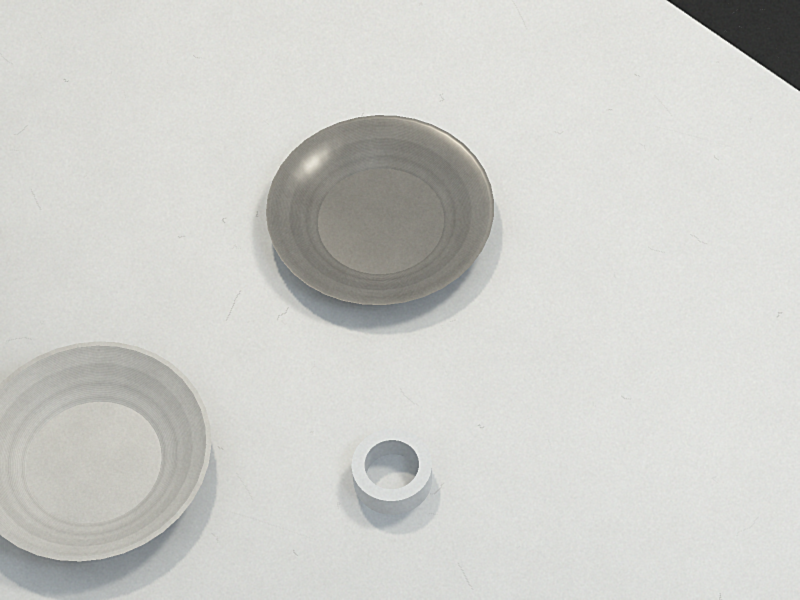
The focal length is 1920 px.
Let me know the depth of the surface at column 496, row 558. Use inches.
43.6
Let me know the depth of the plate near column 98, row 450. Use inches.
45.1
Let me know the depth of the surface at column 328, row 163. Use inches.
48.9
